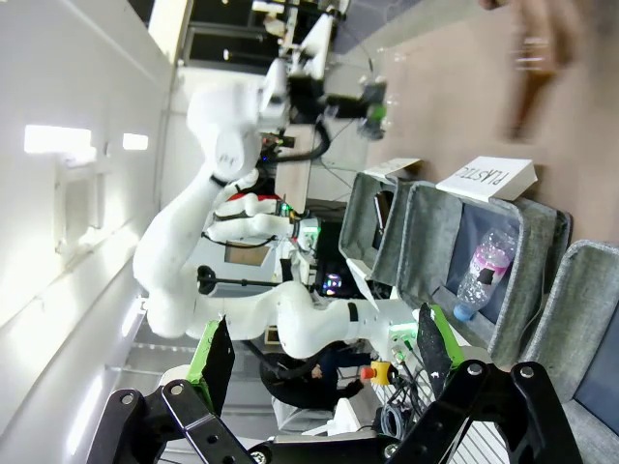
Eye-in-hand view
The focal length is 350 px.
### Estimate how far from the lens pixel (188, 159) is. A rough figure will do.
The depth is 567 centimeters.

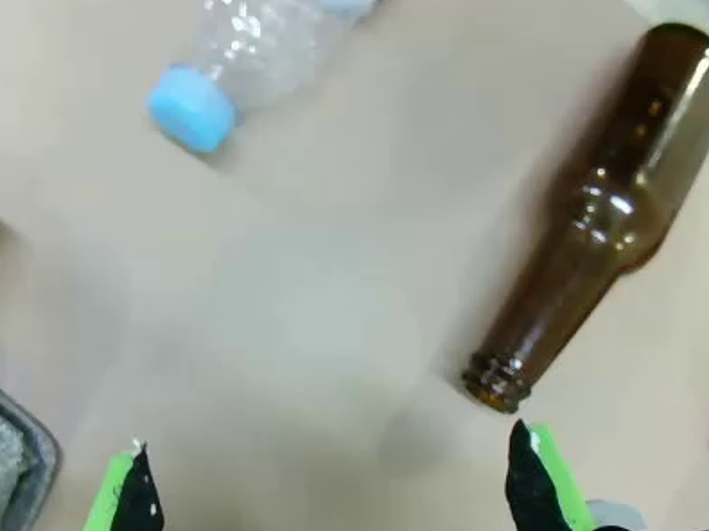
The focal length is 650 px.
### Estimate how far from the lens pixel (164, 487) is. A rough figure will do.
The depth is 23 centimeters.

